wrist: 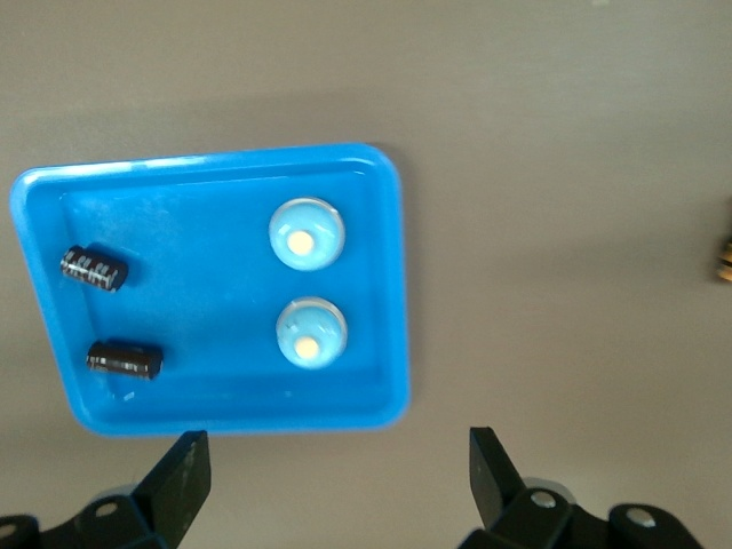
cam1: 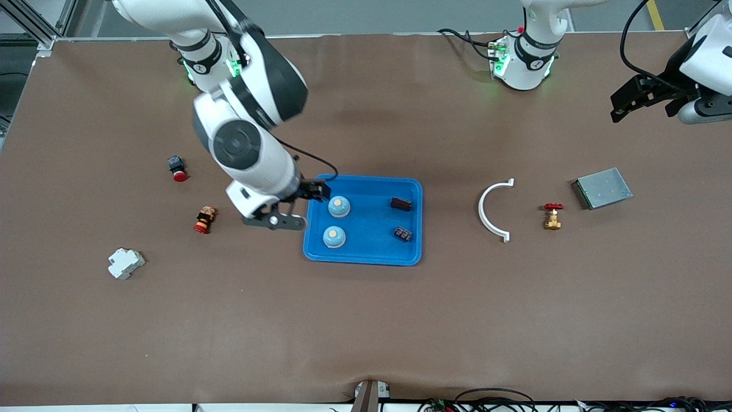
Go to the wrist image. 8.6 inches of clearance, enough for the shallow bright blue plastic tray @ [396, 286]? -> no
